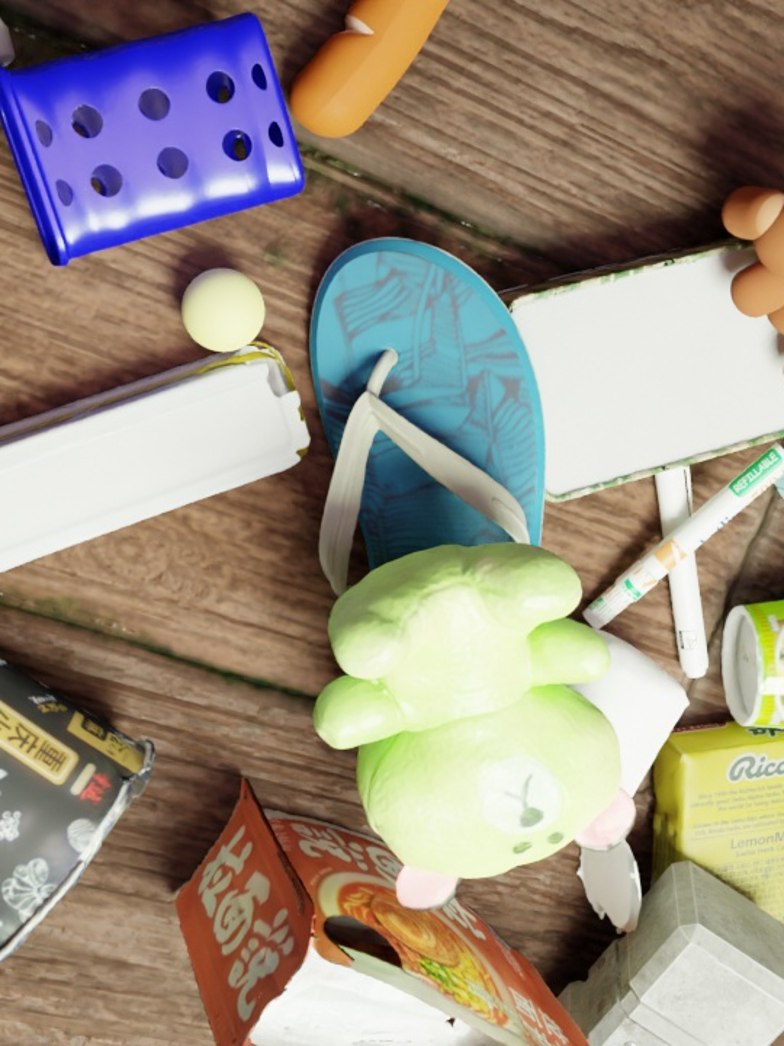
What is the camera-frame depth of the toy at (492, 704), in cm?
65.0
